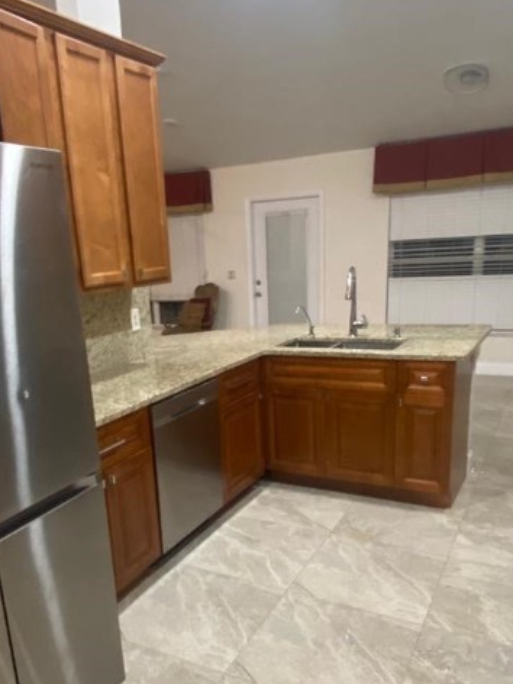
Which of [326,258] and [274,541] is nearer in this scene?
[274,541]

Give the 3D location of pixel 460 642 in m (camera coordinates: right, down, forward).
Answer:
(0.74, 1.10, 2.03)

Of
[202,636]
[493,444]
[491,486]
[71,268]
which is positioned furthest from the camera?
[493,444]

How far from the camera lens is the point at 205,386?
282 cm

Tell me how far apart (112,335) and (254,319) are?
4.33 meters

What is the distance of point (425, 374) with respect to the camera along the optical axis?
9.88ft

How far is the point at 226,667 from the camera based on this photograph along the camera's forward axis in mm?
1897

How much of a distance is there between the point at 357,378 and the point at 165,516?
1.29 m

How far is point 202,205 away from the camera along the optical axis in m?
7.22

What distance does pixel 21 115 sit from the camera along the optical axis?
2195mm

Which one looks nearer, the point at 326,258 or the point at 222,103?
the point at 222,103

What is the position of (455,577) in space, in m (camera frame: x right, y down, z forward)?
(0.87, 1.03, 2.48)

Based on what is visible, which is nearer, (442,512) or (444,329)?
(442,512)

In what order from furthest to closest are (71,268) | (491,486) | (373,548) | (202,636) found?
(491,486) → (373,548) → (202,636) → (71,268)

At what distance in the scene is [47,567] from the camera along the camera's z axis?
1.46 meters

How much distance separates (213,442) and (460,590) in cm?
131

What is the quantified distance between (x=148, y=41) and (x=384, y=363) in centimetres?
294

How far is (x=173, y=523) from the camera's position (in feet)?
8.51

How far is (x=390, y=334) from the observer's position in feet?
12.1

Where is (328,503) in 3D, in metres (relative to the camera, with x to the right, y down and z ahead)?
(0.41, 0.93, 3.26)

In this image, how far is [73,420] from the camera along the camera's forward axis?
5.05 ft

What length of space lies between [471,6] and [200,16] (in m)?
1.69

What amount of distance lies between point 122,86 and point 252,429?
6.03ft
